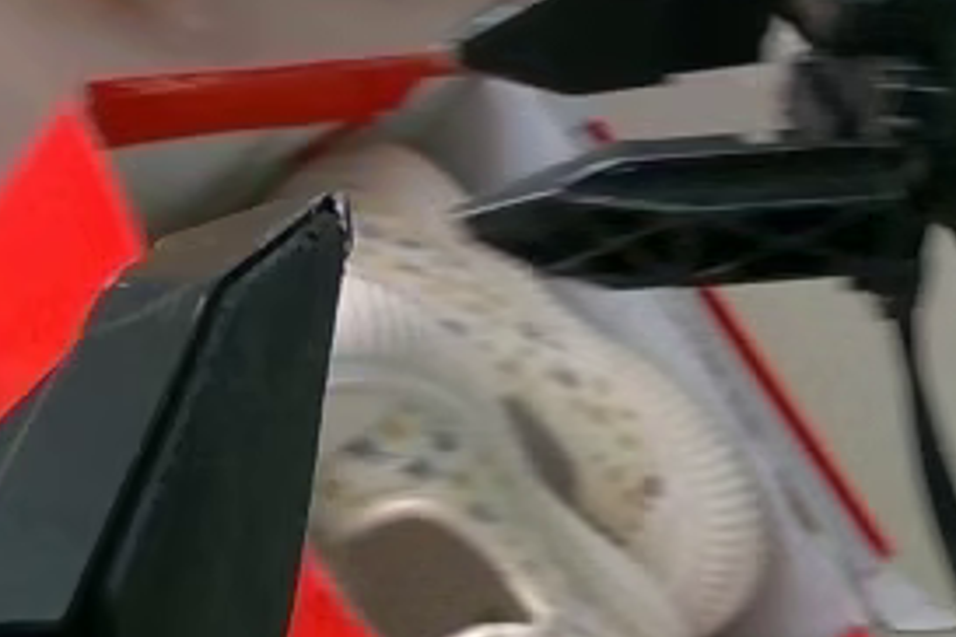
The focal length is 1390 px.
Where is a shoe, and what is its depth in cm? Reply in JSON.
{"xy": [625, 442], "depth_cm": 33.9}
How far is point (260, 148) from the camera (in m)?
0.357
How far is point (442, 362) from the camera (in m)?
0.315
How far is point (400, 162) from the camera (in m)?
0.364
